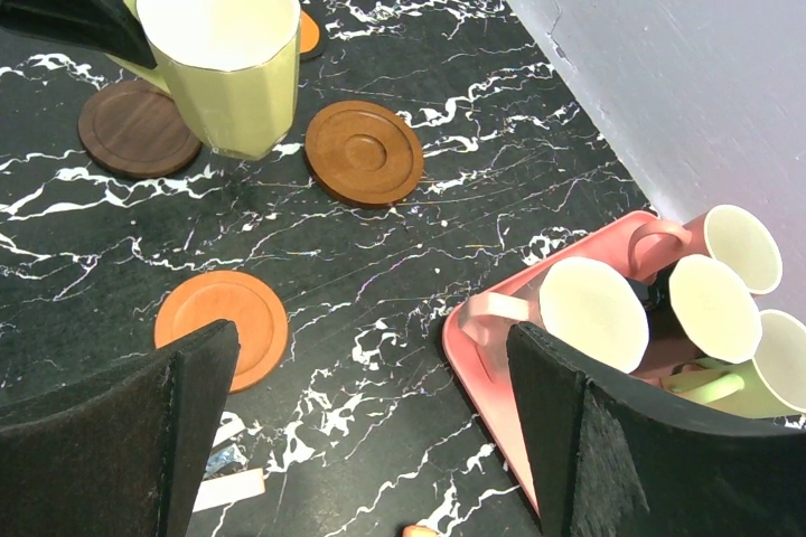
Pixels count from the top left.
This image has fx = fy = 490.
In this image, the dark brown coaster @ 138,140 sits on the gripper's left.
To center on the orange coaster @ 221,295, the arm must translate left.
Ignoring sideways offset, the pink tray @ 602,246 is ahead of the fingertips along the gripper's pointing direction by 249 millimetres.
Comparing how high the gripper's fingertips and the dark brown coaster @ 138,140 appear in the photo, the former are lower.
